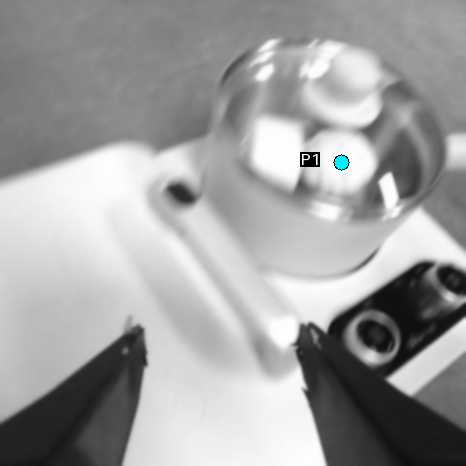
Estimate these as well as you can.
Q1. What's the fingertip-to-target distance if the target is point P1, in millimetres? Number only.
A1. 217

